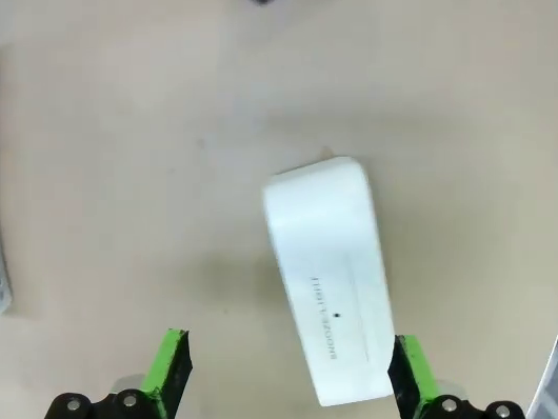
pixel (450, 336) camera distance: 26.0 centimetres.
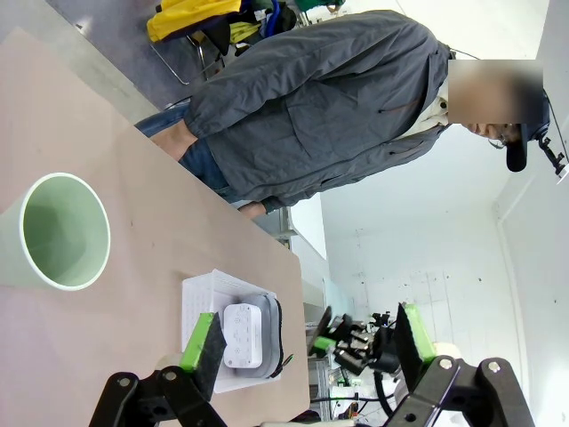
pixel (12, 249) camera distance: 16.9 centimetres.
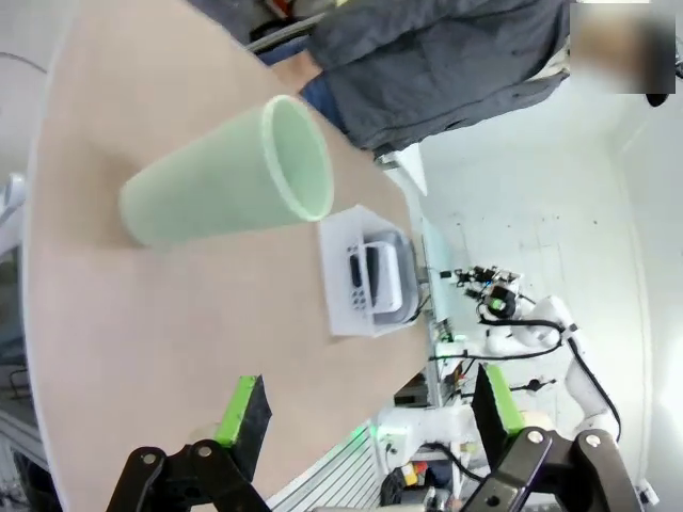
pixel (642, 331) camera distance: 268.2 centimetres.
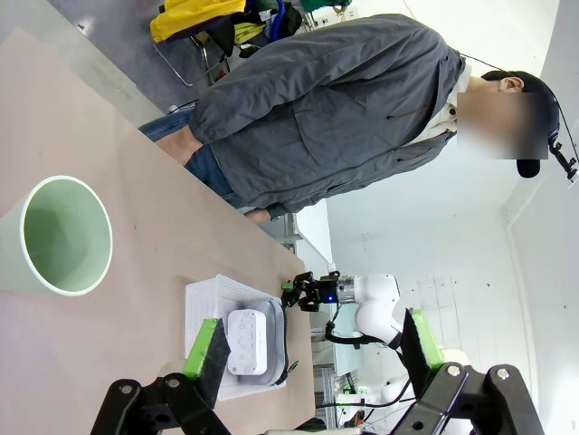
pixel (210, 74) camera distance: 249.7 centimetres.
